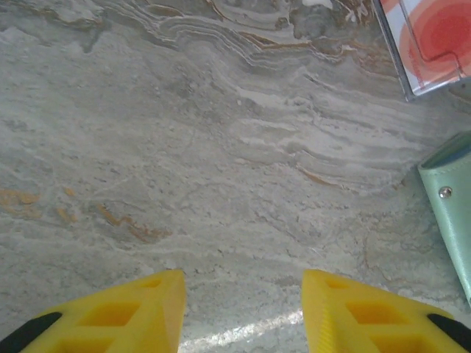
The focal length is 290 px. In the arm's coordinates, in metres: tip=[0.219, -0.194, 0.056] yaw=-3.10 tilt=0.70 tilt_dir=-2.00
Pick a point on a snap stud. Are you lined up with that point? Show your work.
Snap stud: pixel (445, 192)
Where the gripper would land if lowered vertically: (209, 267)
Error right in the image ~ 0.145 m
Error up in the image ~ 0.038 m
Image right, in the arm's axes = (cos(yaw), sin(yaw)) = (cos(-3.10), sin(-3.10)) = (-0.999, -0.042)
Image up, in the arm's axes = (-sin(yaw), cos(yaw)) = (0.042, -0.999)
Move = error right * image right + error up * image up = 0.145 * (-0.999, -0.042) + 0.038 * (0.042, -0.999) = (-0.143, -0.044) m
New position = tip + move = (0.219, -0.194) + (-0.143, -0.044) = (0.076, -0.238) m
Length of the move = sqrt((-0.143)**2 + (-0.044)**2) = 0.150 m
Lined up (within 0.02 m)? 0.150 >= 0.02, so no
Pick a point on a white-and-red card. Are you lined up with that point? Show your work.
White-and-red card: pixel (433, 40)
Where the gripper would land if lowered vertically: (209, 267)
Error right in the image ~ 0.130 m
Error up in the image ~ 0.128 m
Image right, in the arm's axes = (cos(yaw), sin(yaw)) = (cos(-3.10), sin(-3.10)) = (-0.999, -0.042)
Image up, in the arm's axes = (-sin(yaw), cos(yaw)) = (0.042, -0.999)
Move = error right * image right + error up * image up = 0.130 * (-0.999, -0.042) + 0.128 * (0.042, -0.999) = (-0.124, -0.133) m
New position = tip + move = (0.219, -0.194) + (-0.124, -0.133) = (0.095, -0.327) m
Length of the move = sqrt((-0.124)**2 + (-0.133)**2) = 0.182 m
Lined up (within 0.02 m)? 0.182 >= 0.02, so no
